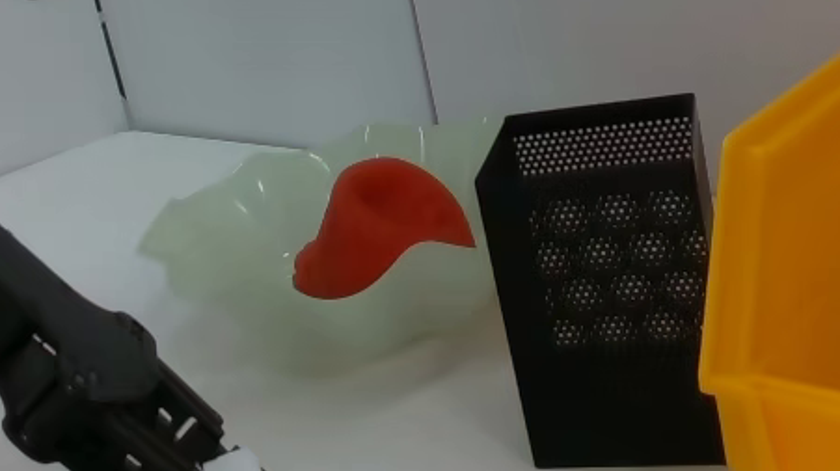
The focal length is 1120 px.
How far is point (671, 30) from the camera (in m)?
0.576
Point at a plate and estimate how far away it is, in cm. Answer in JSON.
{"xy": [220, 229], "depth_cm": 59.2}
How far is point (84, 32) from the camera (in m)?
1.002
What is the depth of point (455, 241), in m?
0.530
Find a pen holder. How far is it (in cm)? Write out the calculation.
Pixel: (604, 296)
Endpoints: (581, 106), (626, 466)
Span in the image = sqrt((626 - 581)**2 + (466 - 106)**2) = 363 px
True span ~ 12.8 cm
Depth = focal length * true span / span in the image = 1120 * 12.8 / 363 = 39.5 cm
